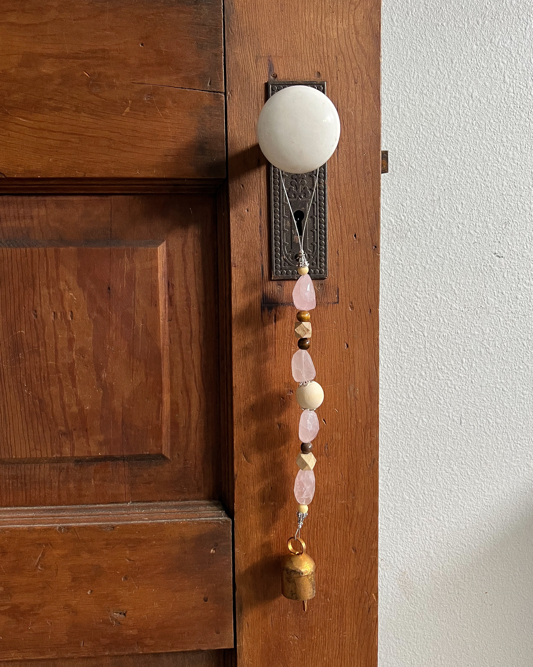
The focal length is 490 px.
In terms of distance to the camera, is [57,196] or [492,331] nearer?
[57,196]

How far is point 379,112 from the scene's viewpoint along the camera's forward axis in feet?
1.43

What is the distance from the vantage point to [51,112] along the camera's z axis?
419 millimetres

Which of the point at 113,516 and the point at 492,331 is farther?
the point at 492,331

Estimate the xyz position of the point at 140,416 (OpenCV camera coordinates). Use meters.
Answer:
(-0.12, 0.08, 0.46)

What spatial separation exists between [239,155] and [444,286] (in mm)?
301

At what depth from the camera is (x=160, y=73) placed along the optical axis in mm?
422

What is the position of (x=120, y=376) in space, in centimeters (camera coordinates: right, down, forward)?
(-14, 4, 46)

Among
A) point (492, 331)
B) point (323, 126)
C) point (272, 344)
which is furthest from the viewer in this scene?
point (492, 331)

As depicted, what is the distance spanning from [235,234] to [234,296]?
0.18 feet

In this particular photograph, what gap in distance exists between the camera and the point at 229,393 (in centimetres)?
45

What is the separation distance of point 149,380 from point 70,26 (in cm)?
31

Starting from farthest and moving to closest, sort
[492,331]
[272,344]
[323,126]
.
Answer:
1. [492,331]
2. [272,344]
3. [323,126]

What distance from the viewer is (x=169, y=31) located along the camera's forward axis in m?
0.42

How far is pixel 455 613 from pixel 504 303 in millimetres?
390

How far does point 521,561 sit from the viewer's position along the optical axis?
61cm

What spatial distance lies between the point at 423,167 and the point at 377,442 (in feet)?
1.08

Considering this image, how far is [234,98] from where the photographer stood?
43cm

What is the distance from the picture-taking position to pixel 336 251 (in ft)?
1.44

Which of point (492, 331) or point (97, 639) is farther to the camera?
point (492, 331)

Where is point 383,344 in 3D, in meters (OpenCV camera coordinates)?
(0.14, 0.01, 0.59)

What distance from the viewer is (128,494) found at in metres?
0.47

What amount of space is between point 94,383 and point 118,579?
0.18m
